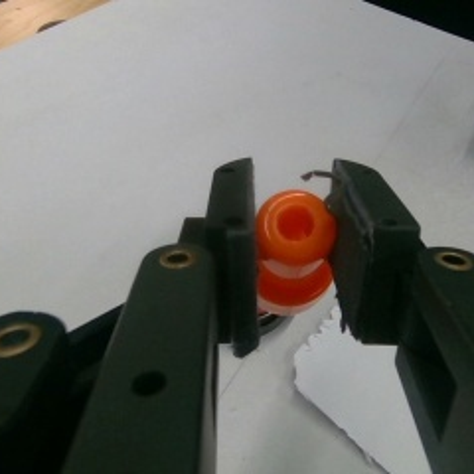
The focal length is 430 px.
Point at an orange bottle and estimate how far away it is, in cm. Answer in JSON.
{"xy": [295, 222], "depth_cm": 10.7}
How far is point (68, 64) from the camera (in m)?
0.332
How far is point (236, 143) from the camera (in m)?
0.303
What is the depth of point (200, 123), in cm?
31.0
